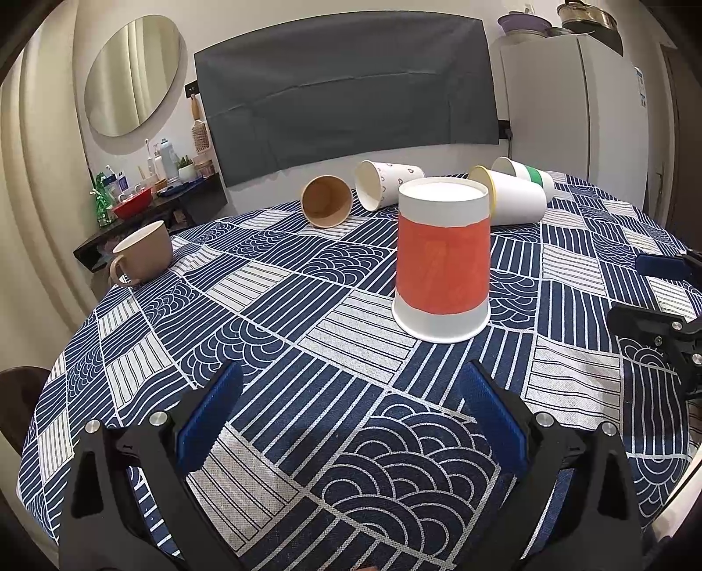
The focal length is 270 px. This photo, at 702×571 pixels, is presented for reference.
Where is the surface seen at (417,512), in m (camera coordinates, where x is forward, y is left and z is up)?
(0.085, -0.030, -0.099)

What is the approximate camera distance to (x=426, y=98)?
0.821 metres

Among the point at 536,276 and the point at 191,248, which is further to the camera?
the point at 191,248

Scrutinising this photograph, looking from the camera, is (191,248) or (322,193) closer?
(322,193)

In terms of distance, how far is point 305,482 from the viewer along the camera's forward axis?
105mm

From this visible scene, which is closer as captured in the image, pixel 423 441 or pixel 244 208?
pixel 423 441

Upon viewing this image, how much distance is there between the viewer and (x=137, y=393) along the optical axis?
0.516 feet

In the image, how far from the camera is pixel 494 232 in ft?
0.914

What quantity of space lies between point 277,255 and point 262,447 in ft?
0.746

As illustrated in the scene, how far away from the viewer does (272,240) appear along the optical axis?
0.353m

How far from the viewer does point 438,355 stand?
15.9 cm

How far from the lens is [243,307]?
23.6 cm

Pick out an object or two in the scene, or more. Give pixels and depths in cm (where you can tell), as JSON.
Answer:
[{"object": "brown cup", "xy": [327, 207], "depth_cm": 37.6}, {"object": "fridge", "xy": [575, 114]}, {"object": "heart-print cup", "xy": [386, 182], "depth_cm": 34.5}, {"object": "beige mug", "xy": [143, 253], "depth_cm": 30.1}, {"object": "orange band", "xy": [442, 260]}, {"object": "blue patterned tablecloth", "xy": [281, 352], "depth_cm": 18.3}]

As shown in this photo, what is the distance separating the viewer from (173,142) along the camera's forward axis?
0.795 metres

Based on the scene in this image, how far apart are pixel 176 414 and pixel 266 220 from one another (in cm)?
41.4

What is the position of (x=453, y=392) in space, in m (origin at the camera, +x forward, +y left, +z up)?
(0.135, -0.057, -0.059)

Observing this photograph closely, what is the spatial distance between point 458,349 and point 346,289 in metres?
0.109

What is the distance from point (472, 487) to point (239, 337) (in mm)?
190
